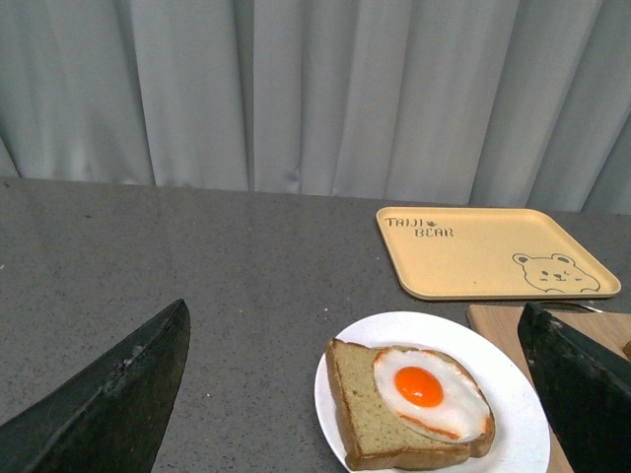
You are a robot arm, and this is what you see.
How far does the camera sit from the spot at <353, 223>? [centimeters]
It's about 65.9 centimeters away.
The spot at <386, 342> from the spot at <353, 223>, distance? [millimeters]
About 285 millimeters, straight-line.
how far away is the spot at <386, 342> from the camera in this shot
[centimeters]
Its depth is about 40.8 centimeters.
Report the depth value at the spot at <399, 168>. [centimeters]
Estimated at 69.7 centimeters.
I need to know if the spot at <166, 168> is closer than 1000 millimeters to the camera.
Yep.
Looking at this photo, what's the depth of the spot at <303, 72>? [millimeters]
It's 617 millimeters away.
